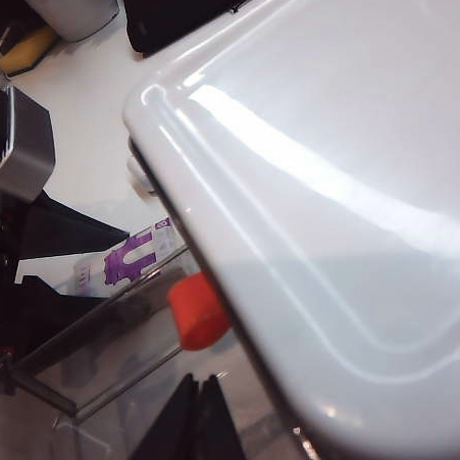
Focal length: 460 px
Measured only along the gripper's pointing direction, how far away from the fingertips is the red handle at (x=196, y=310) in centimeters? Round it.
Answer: 1
